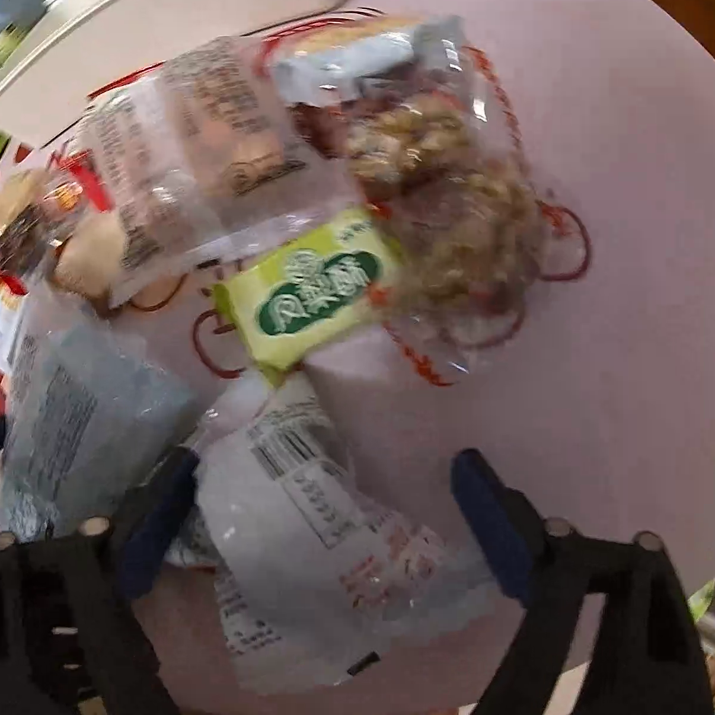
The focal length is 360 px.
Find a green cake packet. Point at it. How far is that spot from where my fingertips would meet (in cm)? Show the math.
Where the fingertips would meet: pixel (328, 452), depth ≈ 12.9 cm
Green cake packet: pixel (302, 296), depth ≈ 12.0 cm
Ahead = object depth − fingertip depth = 12.0 − 12.9 = -0.9 cm
Right of the fingertips ≈ -0.9 cm
Down from the fingertips ≈ -5.5 cm
Total distance = √(ahead² + right² + down²) = √((-0.9)² + (-0.9)² + (-5.5)²) = 5.6 cm
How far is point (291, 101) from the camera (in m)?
0.119
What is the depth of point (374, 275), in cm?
11.6
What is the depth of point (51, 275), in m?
0.157
